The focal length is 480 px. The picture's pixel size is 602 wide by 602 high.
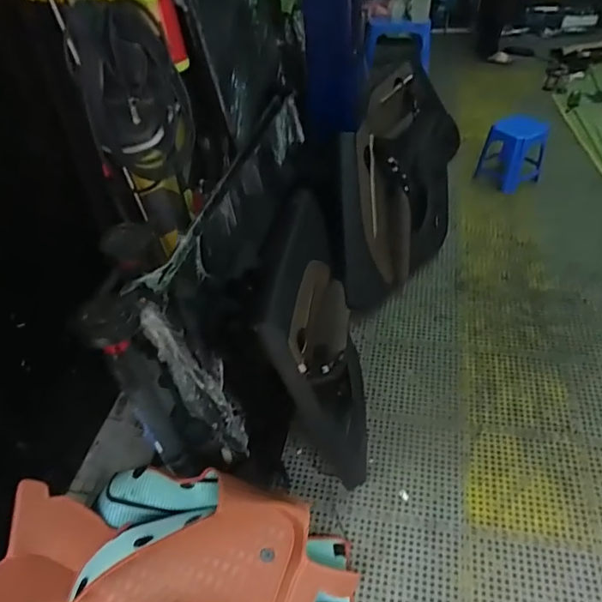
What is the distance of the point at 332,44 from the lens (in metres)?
2.113

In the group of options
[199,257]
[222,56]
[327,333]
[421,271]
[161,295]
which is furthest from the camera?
[421,271]

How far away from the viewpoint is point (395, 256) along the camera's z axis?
2.336 metres

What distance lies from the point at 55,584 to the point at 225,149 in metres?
1.492

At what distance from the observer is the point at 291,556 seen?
1280 millimetres

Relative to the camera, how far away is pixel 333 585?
129.2cm

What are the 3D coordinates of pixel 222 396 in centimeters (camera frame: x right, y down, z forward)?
(-24.2, 30.1, 145.5)

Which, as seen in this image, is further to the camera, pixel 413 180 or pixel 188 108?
pixel 413 180

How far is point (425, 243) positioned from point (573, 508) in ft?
4.832

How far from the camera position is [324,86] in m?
2.187

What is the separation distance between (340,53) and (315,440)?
1553mm

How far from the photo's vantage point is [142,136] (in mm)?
1688

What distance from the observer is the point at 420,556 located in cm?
140.9

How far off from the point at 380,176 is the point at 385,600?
5.861 feet

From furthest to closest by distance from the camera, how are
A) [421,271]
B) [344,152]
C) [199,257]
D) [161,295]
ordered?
[421,271], [344,152], [199,257], [161,295]

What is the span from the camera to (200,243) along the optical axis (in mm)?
1375

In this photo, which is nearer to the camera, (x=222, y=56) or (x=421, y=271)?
(x=222, y=56)

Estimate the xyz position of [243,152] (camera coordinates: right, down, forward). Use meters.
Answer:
(-0.202, -0.516, 1.813)

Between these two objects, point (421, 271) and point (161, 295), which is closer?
point (161, 295)

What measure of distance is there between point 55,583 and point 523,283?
2300 millimetres

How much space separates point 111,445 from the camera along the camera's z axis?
175.0cm

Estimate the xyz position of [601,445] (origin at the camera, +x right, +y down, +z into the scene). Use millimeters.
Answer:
(1095, 529, 1654)

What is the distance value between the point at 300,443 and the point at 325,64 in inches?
61.52
